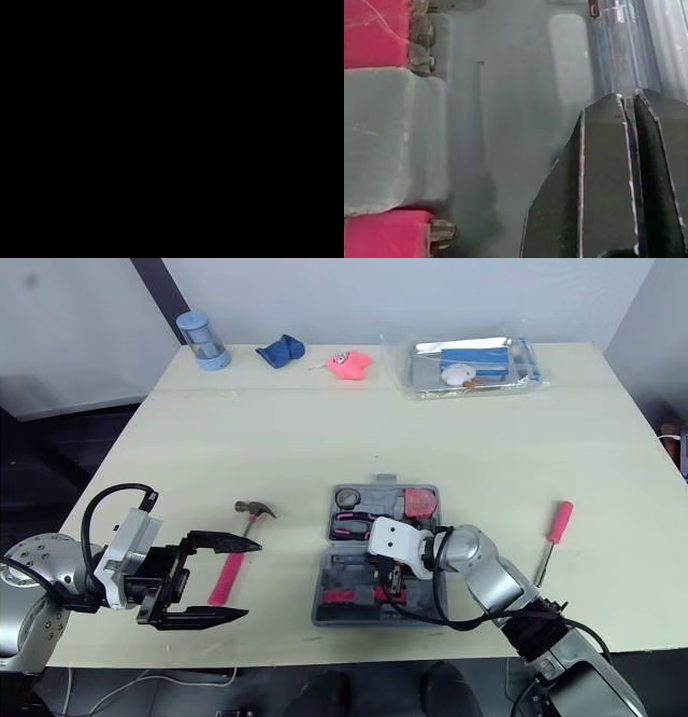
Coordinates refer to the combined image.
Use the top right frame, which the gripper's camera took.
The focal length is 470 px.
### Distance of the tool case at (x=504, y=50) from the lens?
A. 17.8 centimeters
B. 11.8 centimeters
B.

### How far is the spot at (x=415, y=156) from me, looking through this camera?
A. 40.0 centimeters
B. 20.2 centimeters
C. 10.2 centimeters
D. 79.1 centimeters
C.

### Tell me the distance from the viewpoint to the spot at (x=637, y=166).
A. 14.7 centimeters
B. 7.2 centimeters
B.

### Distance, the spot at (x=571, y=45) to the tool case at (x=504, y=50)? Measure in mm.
17 millimeters.

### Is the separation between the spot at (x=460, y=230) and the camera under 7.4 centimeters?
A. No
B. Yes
A.

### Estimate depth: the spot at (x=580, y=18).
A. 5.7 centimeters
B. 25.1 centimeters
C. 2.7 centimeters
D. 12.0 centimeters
D.

